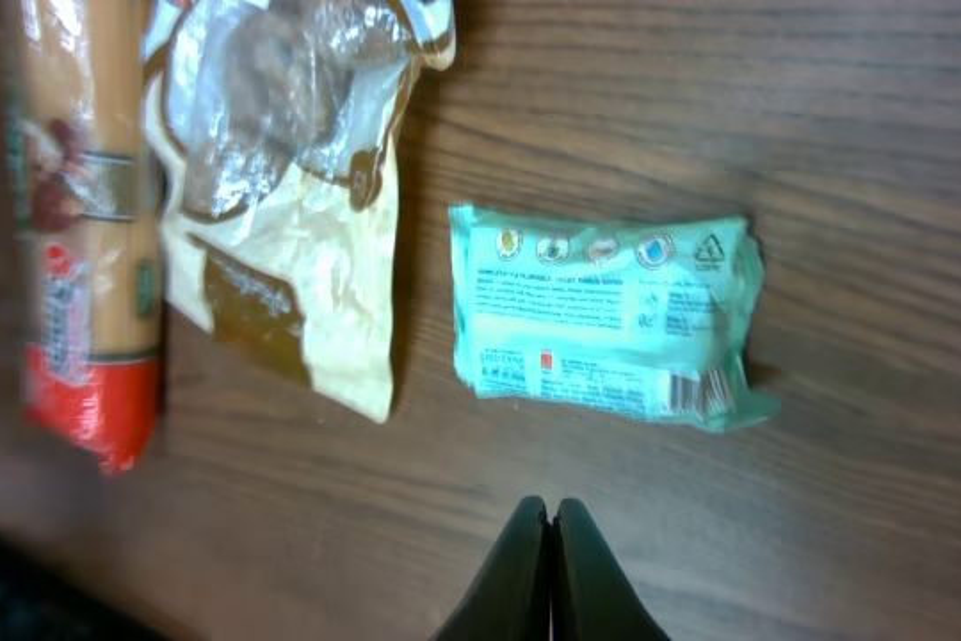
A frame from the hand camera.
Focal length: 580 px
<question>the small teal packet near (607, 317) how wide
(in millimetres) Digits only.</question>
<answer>67</answer>
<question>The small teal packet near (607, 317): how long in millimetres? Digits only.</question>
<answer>109</answer>
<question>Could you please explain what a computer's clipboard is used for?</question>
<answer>A clipboard temporarily holds copied or cut data so that it can be pasted elsewhere.</answer>
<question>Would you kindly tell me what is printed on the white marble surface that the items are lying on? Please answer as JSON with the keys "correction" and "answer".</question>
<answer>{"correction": "The surface is not white marble; it is brown with a wood grain look.", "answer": "No printing is visible on it, only the grain pattern."}</answer>
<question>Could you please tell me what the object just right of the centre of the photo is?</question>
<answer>A small plastic-wrapped packet</answer>
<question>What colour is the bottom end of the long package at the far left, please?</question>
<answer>The bottom end of that package is red.</answer>
